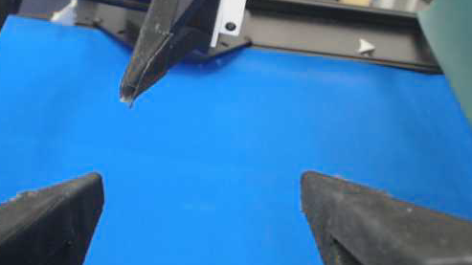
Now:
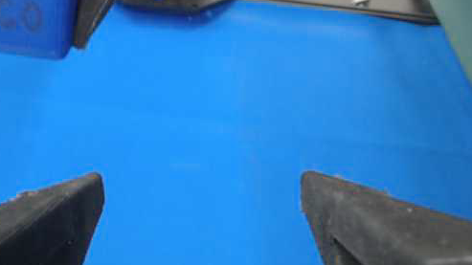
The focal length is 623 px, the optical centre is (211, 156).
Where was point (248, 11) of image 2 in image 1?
[256, 59]
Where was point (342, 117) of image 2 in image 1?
[348, 162]
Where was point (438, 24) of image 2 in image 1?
[441, 73]
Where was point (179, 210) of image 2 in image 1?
[188, 252]
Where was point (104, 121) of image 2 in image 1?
[117, 163]
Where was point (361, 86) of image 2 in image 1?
[366, 133]
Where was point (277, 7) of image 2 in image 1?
[284, 55]
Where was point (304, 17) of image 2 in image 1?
[311, 66]
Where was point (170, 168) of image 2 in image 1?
[180, 211]
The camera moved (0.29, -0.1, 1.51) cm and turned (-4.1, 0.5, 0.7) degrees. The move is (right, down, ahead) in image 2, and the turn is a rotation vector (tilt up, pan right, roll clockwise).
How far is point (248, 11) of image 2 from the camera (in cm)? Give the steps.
Same point in image 1: (256, 59)
Lens distortion: small
Without the rotation = (256, 59) rotated by (4.1, -0.5, -0.7) degrees = (250, 12)
Disparity in x = 250 − 248 = 2 px, too small to triangulate
Depth by eye ≈ 74.2 cm
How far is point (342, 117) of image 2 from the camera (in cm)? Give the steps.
Same point in image 1: (348, 162)
Lens distortion: small
Without the rotation = (348, 162) rotated by (4.1, -0.5, -0.7) degrees = (342, 116)
Disparity in y = 116 − 117 = -1 px, too small to triangulate
Depth by eye ≈ 62.6 cm
